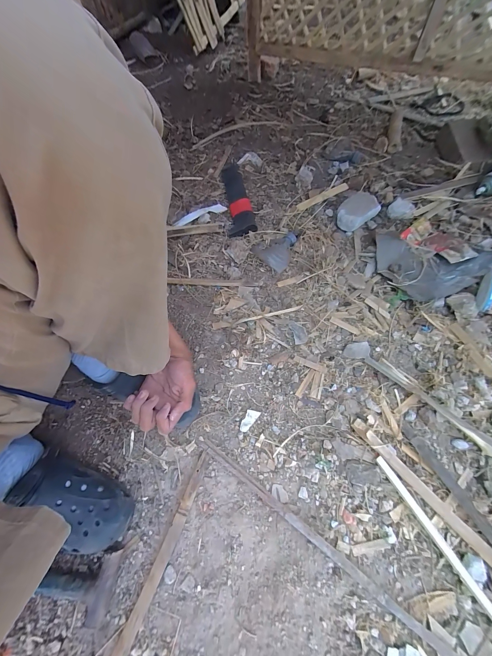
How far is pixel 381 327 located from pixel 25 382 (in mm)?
646

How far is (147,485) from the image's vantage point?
1.494ft

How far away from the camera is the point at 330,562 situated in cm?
39.8

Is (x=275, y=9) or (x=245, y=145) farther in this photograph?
(x=275, y=9)

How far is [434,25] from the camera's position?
0.775m

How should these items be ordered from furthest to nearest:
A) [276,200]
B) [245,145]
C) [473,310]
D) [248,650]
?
1. [245,145]
2. [276,200]
3. [473,310]
4. [248,650]

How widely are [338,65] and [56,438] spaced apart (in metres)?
1.526

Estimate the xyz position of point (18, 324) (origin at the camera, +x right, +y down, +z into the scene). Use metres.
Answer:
(-0.196, -0.003, 0.217)

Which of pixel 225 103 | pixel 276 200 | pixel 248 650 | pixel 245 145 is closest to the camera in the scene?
pixel 248 650

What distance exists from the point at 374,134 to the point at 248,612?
1.341m

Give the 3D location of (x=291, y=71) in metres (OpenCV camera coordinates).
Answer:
(0.190, -1.074, 1.050)

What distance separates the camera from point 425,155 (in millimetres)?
841

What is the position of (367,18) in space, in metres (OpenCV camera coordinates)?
(0.431, -1.096, 0.888)

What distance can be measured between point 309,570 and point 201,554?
0.578ft

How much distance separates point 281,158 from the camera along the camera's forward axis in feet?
2.728

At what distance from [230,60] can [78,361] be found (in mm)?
1368

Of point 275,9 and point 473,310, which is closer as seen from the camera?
point 473,310

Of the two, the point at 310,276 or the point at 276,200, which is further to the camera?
the point at 276,200

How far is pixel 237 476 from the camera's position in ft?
1.469

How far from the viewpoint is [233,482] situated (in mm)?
452

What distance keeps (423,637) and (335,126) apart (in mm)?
1292

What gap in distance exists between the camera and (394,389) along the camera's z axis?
0.505 metres

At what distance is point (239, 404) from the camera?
518 millimetres
